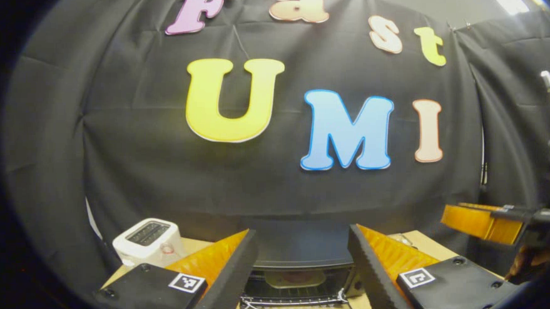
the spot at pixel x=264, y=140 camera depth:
67.4 cm
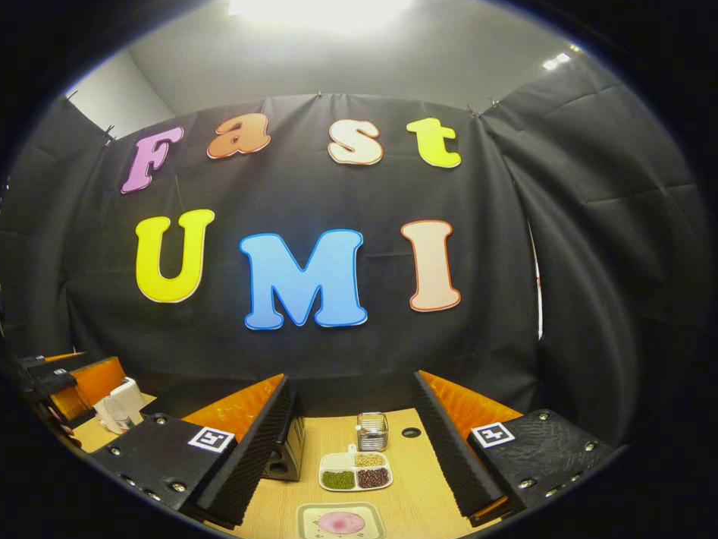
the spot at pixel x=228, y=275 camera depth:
62.4 cm
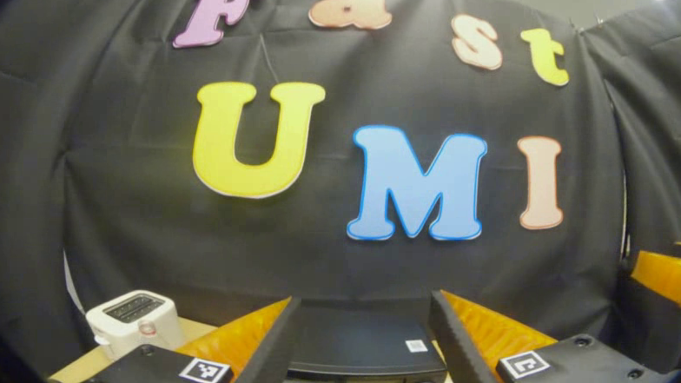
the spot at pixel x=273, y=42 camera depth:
68.0 cm
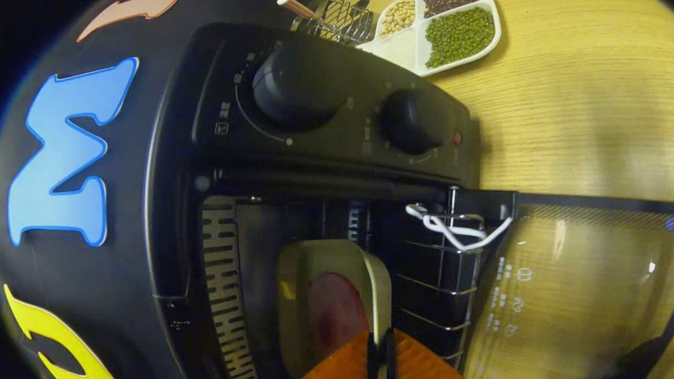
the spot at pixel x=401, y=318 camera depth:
15.5 cm
